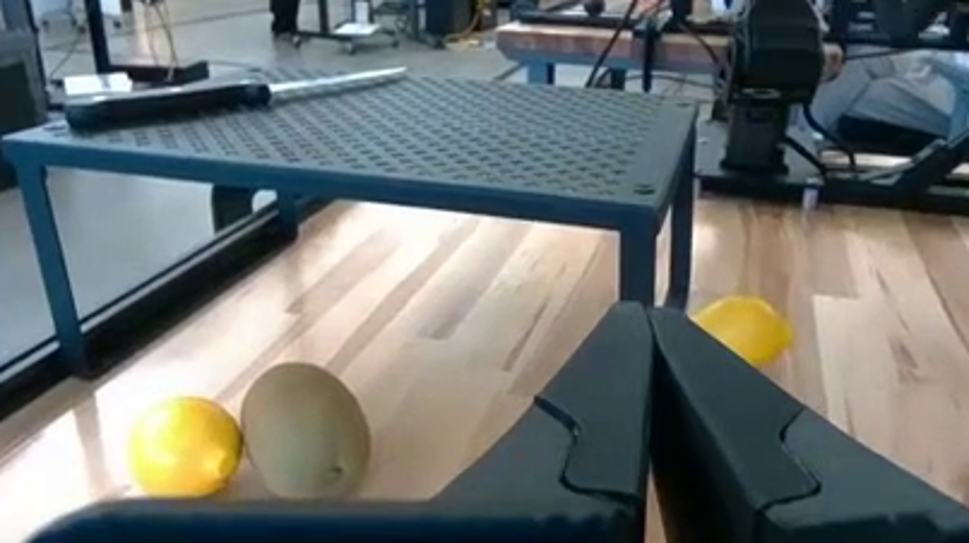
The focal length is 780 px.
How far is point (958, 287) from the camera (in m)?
0.637
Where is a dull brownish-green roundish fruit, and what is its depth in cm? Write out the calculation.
Location: (301, 416)
Edge pixels: (244, 431), (369, 431)
Span in the image = 369 - 244 = 125 px
Physical span ≈ 6.0 cm
Distance = focal length * physical span / span in the image = 780 * 6.0 / 125 = 37.4 cm
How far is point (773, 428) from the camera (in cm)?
7.0
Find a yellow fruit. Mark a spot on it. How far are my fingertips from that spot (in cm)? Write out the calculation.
Where the fingertips would meet: at (649, 354), depth ≈ 11.0 cm
Yellow fruit: at (183, 440), depth ≈ 36.3 cm
Forward = object depth - fingertip depth = 36.3 - 11.0 = 25.3 cm
Right of the fingertips ≈ -19.5 cm
Down from the fingertips ≈ 8.5 cm
Straight-line distance = sqrt(forward^2 + right^2 + down^2) = sqrt(25.3^2 + (-19.5)^2 + 8.5^2) = 33.1 cm
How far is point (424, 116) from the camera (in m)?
0.484
